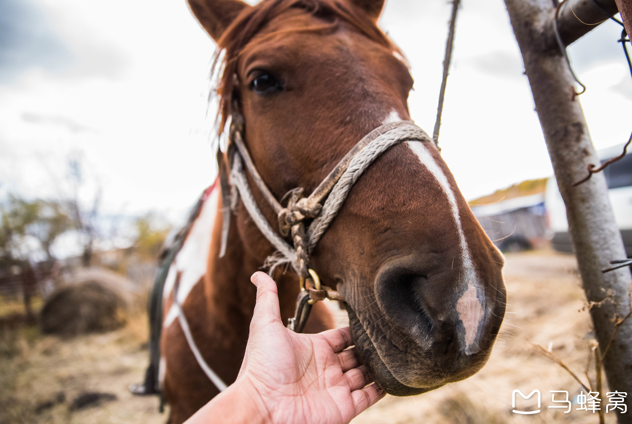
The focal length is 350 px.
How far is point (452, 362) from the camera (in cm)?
34.5
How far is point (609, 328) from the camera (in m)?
0.469
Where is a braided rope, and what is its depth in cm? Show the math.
Pixel: (356, 173)
Opposite edges: (307, 236), (411, 124)
Apparent size = sqrt((411 - 307)^2 + (236 - 124)^2) = 153 px
Real size: about 18.0 cm
Depth = focal length * real size / apparent size = 350 * 18.0 / 153 = 41.2 cm
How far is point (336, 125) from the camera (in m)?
0.450
